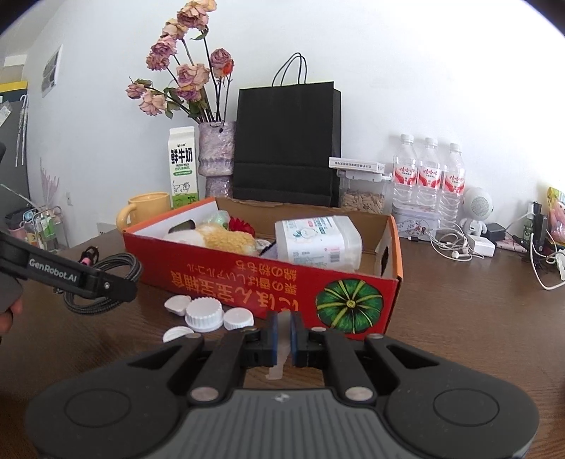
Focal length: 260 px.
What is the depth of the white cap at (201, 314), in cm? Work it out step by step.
Real size ~ 3.7 cm
Edges: (185, 314), (223, 314)
Apparent size = 223 - 185 = 38 px
Depth = focal length * real size / apparent size = 260 * 3.7 / 38 = 25.3 cm
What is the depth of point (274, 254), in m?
0.316
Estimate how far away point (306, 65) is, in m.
0.542
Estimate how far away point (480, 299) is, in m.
0.285
